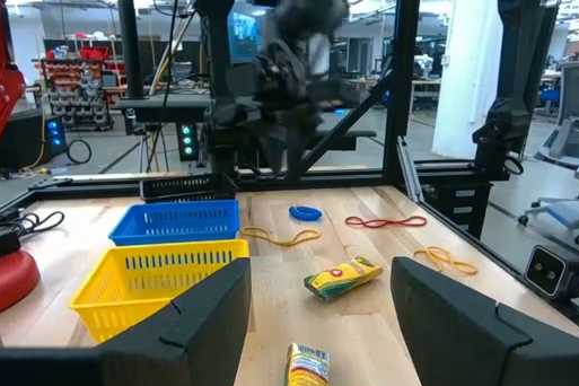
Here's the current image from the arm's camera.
Current distance from fingertips to the yellow packet at pixel column 308, row 360? roughly 0.204 metres
